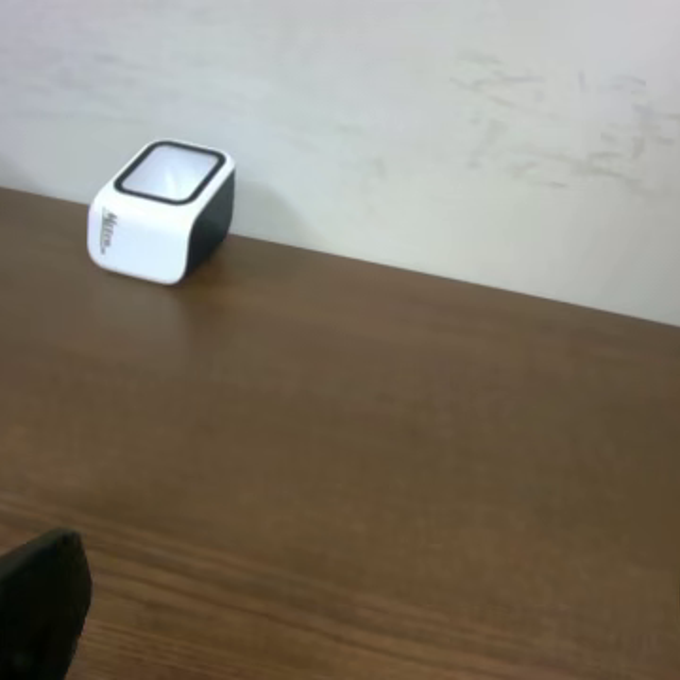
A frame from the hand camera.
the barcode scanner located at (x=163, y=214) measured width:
0.117 m
